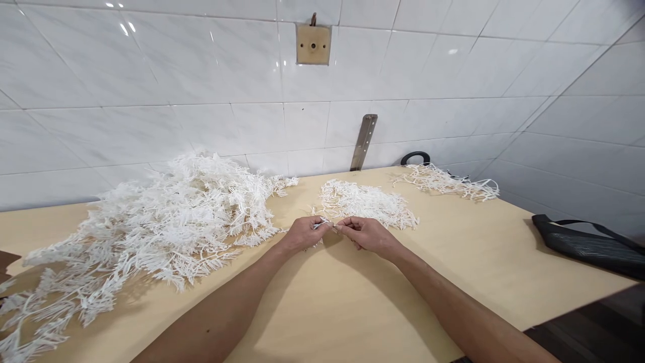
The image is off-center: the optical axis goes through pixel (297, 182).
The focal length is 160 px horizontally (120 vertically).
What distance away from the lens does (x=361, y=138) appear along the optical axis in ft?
2.04

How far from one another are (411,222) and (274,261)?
0.39m

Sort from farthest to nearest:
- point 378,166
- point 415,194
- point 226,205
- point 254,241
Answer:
1. point 378,166
2. point 415,194
3. point 226,205
4. point 254,241

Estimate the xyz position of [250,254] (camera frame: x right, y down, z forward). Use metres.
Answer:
(-0.107, 0.218, 0.364)

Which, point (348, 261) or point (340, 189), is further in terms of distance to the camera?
point (340, 189)

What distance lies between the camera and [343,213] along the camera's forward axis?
0.47m

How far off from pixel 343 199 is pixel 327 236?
0.554 ft

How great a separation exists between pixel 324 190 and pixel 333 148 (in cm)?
22.8

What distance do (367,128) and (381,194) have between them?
12.64 inches

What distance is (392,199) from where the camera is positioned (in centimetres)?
51.5

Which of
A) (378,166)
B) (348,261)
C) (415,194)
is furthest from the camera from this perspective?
(378,166)

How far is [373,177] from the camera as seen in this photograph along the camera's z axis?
66.2 centimetres

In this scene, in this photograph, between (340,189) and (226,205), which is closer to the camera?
(226,205)

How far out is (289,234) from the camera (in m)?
0.34

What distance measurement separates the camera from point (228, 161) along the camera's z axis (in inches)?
20.98

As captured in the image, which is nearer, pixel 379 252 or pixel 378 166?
pixel 379 252

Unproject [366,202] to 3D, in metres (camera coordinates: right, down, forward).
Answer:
(0.206, 0.079, 0.479)

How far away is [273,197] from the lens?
549 millimetres

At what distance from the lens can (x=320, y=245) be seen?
0.38 metres

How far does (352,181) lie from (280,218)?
0.36m

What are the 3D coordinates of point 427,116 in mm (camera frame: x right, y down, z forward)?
(522, -355, 644)

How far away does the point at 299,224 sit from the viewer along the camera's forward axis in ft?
1.14

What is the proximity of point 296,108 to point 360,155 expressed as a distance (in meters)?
0.35
